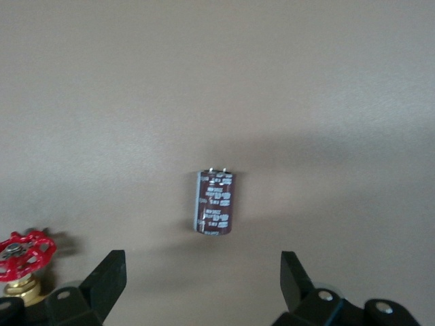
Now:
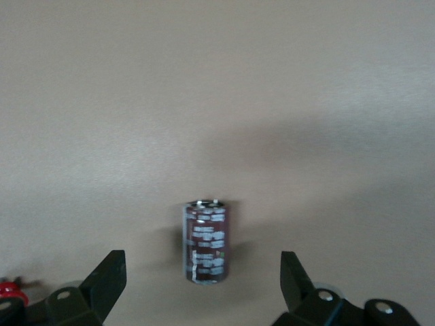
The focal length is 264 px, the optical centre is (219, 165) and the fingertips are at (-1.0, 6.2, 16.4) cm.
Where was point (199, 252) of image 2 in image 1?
[209, 208]
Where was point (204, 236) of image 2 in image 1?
[215, 195]
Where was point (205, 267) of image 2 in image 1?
[214, 220]
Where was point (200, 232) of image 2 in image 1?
[212, 192]
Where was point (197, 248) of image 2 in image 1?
[208, 204]
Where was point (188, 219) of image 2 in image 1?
[202, 181]
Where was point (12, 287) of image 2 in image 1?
[43, 235]
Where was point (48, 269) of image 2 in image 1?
[73, 223]
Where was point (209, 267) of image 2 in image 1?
[217, 221]
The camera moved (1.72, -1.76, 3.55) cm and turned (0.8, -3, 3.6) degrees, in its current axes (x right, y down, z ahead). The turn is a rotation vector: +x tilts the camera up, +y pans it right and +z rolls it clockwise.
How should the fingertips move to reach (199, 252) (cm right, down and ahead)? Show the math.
Same point in image 1: (209, 208)
Lens distortion: small
With the camera's turn undone = (209, 208) rotated by (-0.8, 3, -3.6) degrees = (226, 212)
Disparity in y = 212 - 252 = -40 px
Pixels from centre = 212 - 165 = 47 px
Depth = (focal length * move down - pixels from centre * move ahead) / disparity = (264 * (-1.76) - 47 * 3.55) / (-40) = (-464.64 - 166.85) / (-40) = -631.49 / (-40) = 15.8 cm
Right of the camera = (x - centre x) * depth / focal length = (199 - 219) * 15.8 / 264 = -1.2 cm
Down from the camera = (y - centre y) * depth / focal length = (252 - 165) * 15.8 / 264 = 5.2 cm
From the fingertips = (right, down, depth) - fingertips = (-1.2, 5.2, 15.8) - (-1.0, 6.2, 16.4) = (-0.2, -1.0, -0.6) cm
Between the fingers? maybe
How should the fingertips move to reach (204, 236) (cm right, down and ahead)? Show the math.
Same point in image 1: (215, 195)
Lens distortion: small
With the camera's turn undone = (215, 195) rotated by (-0.8, 3, -3.6) degrees = (231, 199)
Disparity in y = 199 - 236 = -37 px
Pixels from centre = 199 - 165 = 34 px
Depth = (focal length * move down - pixels from centre * move ahead) / disparity = (264 * (-1.76) - 34 * 3.55) / (-37) = (-464.64 - 120.7) / (-37) = -585.34 / (-37) = 15.8 cm
Right of the camera = (x - centre x) * depth / focal length = (204 - 219) * 15.8 / 264 = -0.9 cm
Down from the camera = (y - centre y) * depth / focal length = (236 - 165) * 15.8 / 264 = 4.2 cm
From the fingertips = (right, down, depth) - fingertips = (-0.9, 4.2, 15.8) - (-1.0, 6.2, 16.4) = (0.1, -2.0, -0.6) cm
Between the fingers? no
